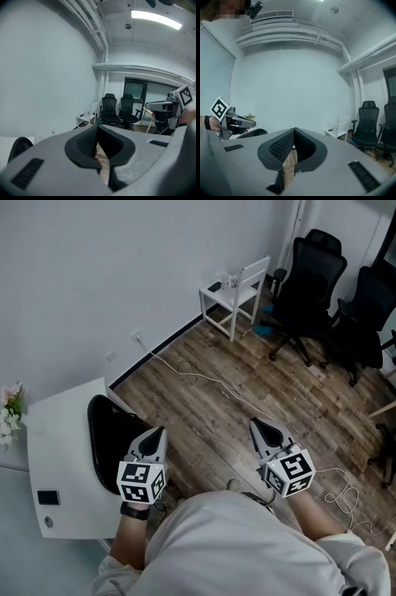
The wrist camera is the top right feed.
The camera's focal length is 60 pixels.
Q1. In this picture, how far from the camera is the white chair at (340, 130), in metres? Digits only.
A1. 1.058

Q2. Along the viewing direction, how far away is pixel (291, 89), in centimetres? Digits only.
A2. 126.6

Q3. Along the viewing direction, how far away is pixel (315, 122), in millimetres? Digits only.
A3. 1312

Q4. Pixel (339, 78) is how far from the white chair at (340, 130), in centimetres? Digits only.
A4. 147.5

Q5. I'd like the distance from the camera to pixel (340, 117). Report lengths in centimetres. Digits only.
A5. 145.8

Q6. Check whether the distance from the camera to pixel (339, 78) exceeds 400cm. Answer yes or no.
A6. No

